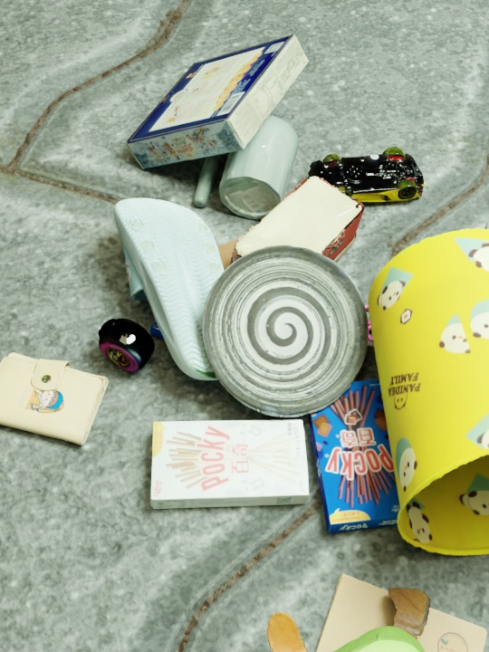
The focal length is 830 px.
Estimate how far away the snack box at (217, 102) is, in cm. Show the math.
Edges: (141, 167), (297, 39)
Physical span ≈ 25.3 cm
Apparent span = √((297 - 141)² + (167 - 39)²) = 202 px
Distance = focal length · physical span / apparent span = 830 · 25.3 / 202 = 104.0 cm
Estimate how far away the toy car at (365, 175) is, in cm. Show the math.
Edges: (309, 175), (420, 170)
Physical span ≈ 14.2 cm
Apparent span = √((420 - 309)² + (175 - 170)²) = 111 px
Distance = focal length · physical span / apparent span = 830 · 14.2 / 111 = 106.2 cm
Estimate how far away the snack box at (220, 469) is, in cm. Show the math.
Edges: (151, 465), (308, 462)
Physical span ≈ 16.0 cm
Apparent span = √((308 - 151)² + (465 - 462)²) = 157 px
Distance = focal length · physical span / apparent span = 830 · 16.0 / 157 = 84.6 cm
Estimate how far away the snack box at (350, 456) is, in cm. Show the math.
Edges: (352, 383), (373, 528)
Physical span ≈ 15.2 cm
Apparent span = √((373 - 352)² + (528 - 383)²) = 147 px
Distance = focal length · physical span / apparent span = 830 · 15.2 / 147 = 85.8 cm
